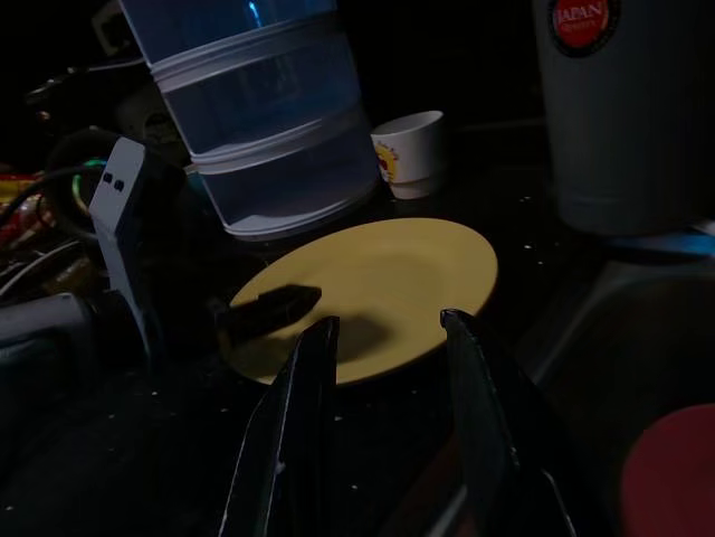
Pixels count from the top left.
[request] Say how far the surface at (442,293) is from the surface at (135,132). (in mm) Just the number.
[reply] 630
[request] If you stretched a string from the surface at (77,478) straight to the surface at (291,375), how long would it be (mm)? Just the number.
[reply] 268
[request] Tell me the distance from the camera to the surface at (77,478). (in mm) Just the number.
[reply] 268
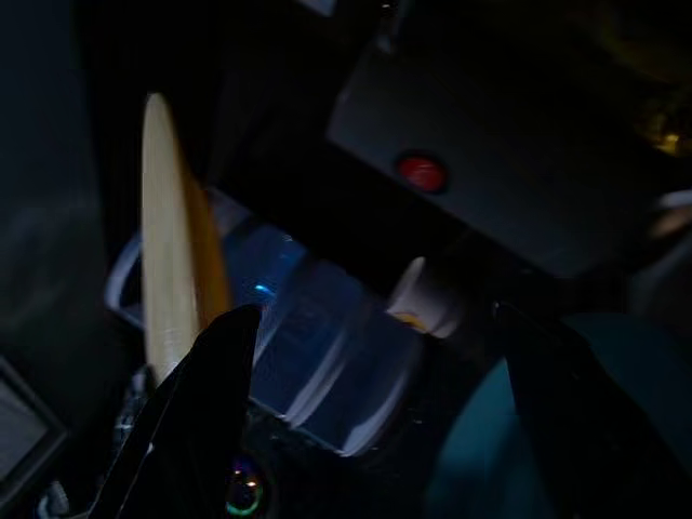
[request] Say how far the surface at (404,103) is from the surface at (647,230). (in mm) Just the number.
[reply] 205
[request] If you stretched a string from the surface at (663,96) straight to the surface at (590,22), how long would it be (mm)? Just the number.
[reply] 73
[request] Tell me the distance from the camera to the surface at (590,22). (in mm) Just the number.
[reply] 291
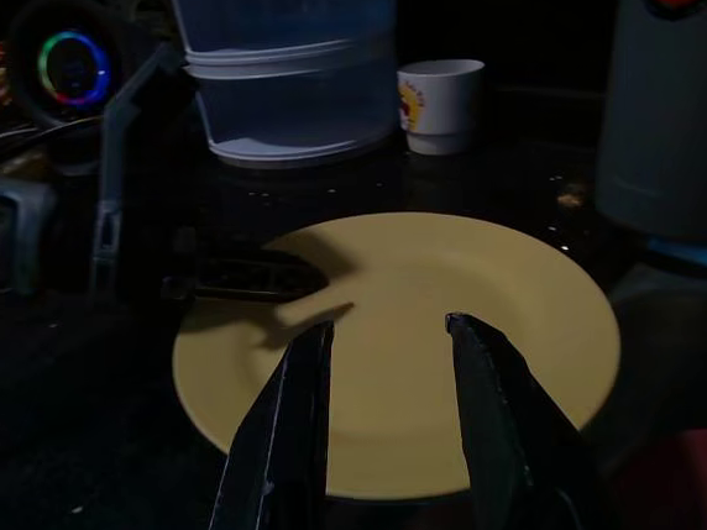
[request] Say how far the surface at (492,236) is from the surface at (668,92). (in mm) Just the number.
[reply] 130
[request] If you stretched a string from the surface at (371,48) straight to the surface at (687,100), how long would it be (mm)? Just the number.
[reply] 300
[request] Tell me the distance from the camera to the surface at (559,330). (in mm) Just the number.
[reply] 237
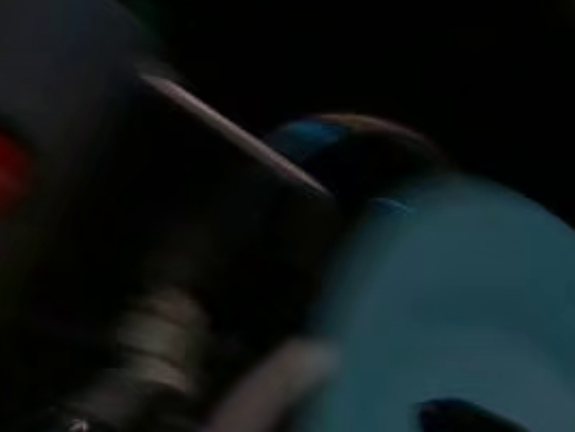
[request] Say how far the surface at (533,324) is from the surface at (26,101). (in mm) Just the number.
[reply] 196
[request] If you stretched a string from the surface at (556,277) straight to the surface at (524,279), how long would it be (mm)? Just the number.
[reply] 16
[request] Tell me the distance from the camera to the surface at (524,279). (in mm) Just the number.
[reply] 267
